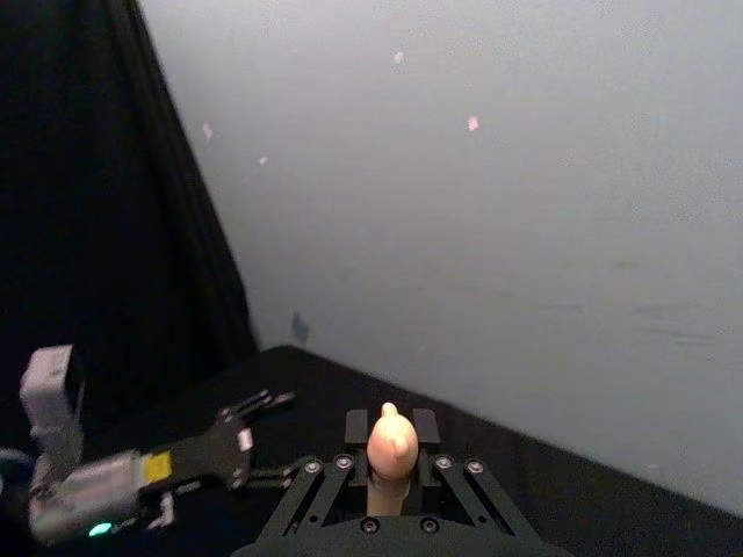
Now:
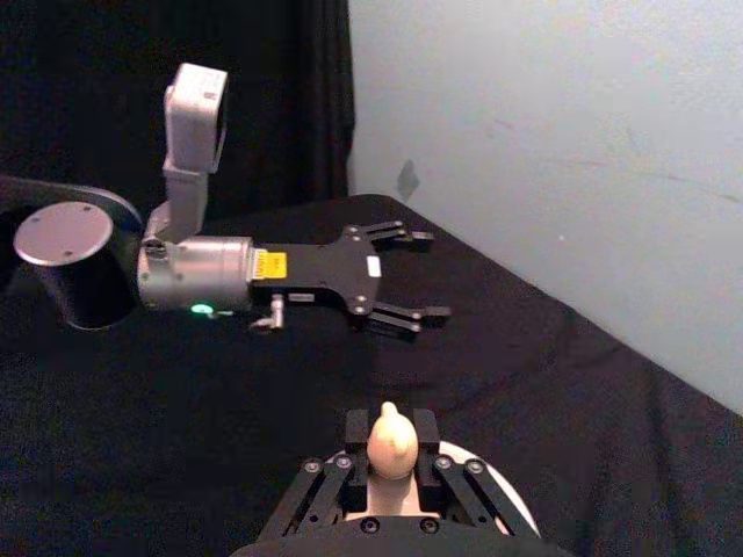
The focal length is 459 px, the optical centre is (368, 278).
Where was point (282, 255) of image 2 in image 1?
[166, 455]
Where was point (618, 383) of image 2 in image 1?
[493, 464]
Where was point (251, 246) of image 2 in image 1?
[135, 457]
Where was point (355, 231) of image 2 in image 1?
[227, 412]
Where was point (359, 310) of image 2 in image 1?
[236, 484]
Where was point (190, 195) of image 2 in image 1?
[64, 441]
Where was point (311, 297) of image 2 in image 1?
[197, 484]
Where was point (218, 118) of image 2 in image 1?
[67, 384]
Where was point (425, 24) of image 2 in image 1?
[272, 207]
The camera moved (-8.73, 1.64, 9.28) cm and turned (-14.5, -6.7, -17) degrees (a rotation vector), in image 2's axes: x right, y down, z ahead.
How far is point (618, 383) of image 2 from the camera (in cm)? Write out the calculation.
Match in image 1: (493, 464)
Lens distortion: small
Without the rotation = (493, 464) rotated by (14.5, 6.7, 17) degrees = (499, 378)
Disparity in x = 499 - 618 = -119 px
Pixels from centre = 499 - 368 = 131 px
Depth = (focal length * move right - pixels from centre * move ahead) / disparity = (459 * (-8.73) - 131 * 9.28) / (-119) = (-4007.07 - 1215.68) / (-119) = -5222.75 / (-119) = 43.9 cm
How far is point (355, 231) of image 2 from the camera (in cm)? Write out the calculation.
Match in image 1: (227, 412)
Lens distortion: small
Without the rotation = (227, 412) rotated by (14.5, 6.7, 17) degrees = (272, 255)
Disparity in x = 272 - 355 = -83 px
Pixels from centre = 272 - 368 = -96 px
Depth = (focal length * move right - pixels from centre * move ahead) / disparity = (459 * (-8.73) - (-96) * 9.28) / (-83) = (-4007.07 - (-890.88)) / (-83) = -3116.19 / (-83) = 37.5 cm
